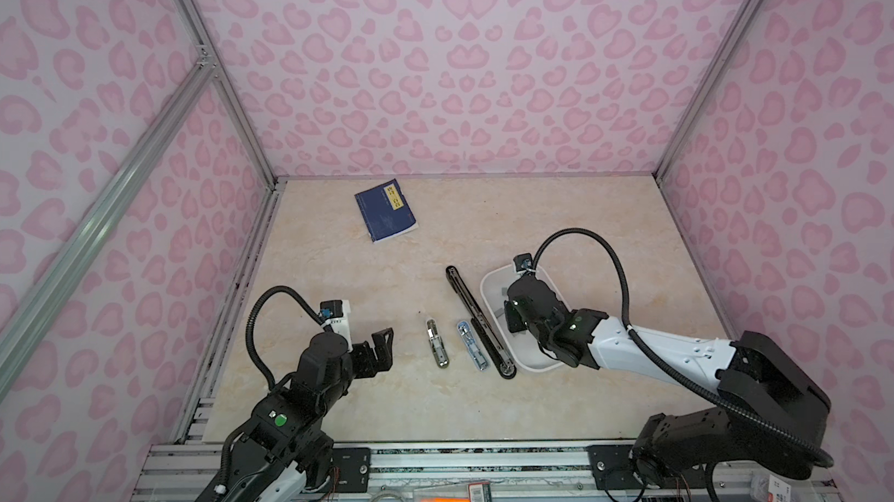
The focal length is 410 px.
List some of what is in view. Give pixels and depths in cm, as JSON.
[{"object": "aluminium base rail", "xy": [824, 498], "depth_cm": 72.2}, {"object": "aluminium diagonal frame bar", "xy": [99, 219], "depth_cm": 63.1}]
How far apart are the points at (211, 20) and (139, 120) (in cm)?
29.2
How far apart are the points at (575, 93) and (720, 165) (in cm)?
40.2
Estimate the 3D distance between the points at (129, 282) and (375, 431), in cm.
53.3
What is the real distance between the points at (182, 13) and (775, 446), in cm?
119.4
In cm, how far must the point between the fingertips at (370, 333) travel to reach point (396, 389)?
14.0
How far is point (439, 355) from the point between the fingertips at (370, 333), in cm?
16.7
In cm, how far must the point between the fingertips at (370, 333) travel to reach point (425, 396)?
17.8
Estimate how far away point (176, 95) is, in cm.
84.4
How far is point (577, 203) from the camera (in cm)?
117.4
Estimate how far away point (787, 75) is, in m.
0.82
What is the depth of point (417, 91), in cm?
105.6
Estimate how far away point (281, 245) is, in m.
1.08
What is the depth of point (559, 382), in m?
0.85
